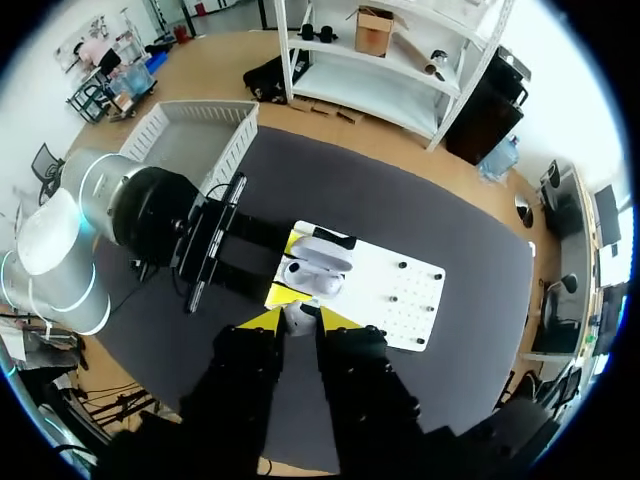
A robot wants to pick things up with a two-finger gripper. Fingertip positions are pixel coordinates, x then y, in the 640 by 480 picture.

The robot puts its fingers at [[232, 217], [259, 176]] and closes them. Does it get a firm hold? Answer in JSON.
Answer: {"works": true}

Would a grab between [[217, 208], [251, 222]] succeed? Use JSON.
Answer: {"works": false, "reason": "slips"}

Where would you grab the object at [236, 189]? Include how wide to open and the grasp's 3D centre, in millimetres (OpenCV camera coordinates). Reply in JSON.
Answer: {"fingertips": [[231, 223], [257, 170]], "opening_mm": 64, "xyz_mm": [-65, -39, 210]}

